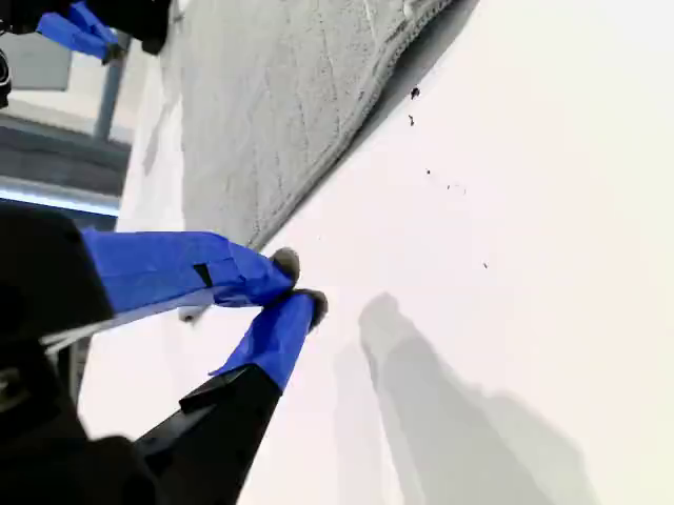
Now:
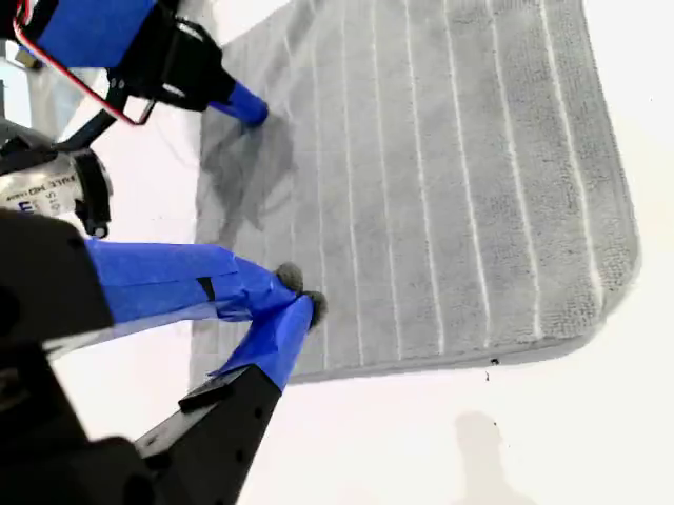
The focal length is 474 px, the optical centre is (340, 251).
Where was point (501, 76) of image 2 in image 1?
out of view
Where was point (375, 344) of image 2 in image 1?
[300, 168]
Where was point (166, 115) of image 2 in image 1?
[147, 109]
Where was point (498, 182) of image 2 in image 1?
out of view
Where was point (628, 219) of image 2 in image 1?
out of view
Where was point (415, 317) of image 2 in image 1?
[325, 103]
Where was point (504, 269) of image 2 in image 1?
out of view
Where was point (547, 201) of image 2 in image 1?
out of view
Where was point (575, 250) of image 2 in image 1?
out of view
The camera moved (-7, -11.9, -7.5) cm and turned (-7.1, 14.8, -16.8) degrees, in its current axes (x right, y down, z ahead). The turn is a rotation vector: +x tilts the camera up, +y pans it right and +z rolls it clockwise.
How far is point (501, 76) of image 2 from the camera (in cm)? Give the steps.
Same point in image 1: out of view, so can't triangulate
Estimated depth ≈ 24.1 cm
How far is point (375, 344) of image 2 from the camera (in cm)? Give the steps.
Same point in image 1: (300, 168)
Lens distortion: small
Corrected for the turn = (300, 168) rotated by (7.1, -14.8, 16.8) degrees = (207, 73)
Parallax in y = 73 − 344 = -271 px
Pixels from centre = 73 − 251 = -178 px
Depth = (focal length × move down − pixels from centre × move ahead) / parallax = (474 × (-11.9) − (-178) × (-7.5)) / (-271) = (-5640.6 − 1335) / (-271) = -6975.6 / (-271) = 25.7 cm
